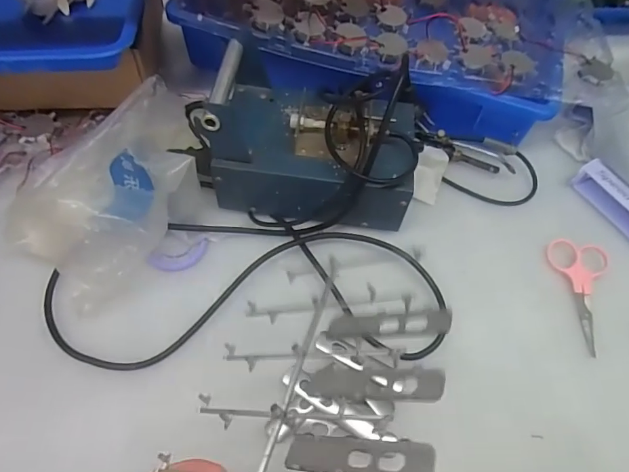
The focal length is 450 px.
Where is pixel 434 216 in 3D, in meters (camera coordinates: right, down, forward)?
(0.122, -0.020, 0.459)

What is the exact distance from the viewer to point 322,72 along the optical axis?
0.440m

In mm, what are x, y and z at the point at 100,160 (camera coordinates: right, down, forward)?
(-181, -64, 381)

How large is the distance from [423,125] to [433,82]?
0.163ft

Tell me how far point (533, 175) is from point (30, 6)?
532 mm

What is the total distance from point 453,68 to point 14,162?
0.452 m

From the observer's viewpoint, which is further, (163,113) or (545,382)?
(163,113)

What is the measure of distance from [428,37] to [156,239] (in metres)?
0.334

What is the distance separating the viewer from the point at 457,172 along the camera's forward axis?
48.2 cm

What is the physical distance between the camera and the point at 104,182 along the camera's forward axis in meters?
0.403

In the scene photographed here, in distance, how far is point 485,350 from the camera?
37.9 cm

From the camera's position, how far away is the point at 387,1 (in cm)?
47.9

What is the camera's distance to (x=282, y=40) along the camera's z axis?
0.429 metres

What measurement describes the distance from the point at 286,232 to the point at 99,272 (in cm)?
16.5

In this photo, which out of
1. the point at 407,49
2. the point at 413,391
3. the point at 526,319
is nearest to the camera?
the point at 413,391

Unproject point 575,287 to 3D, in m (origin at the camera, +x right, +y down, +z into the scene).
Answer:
(0.242, 0.047, 0.417)

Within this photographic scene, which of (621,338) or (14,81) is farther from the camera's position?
(14,81)

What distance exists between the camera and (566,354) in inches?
15.10

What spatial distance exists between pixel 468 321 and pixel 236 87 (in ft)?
1.004

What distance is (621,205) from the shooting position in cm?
45.3

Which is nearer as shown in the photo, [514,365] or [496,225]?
[514,365]

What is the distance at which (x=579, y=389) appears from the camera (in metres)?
0.369

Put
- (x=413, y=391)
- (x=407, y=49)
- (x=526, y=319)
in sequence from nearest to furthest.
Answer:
(x=413, y=391)
(x=526, y=319)
(x=407, y=49)
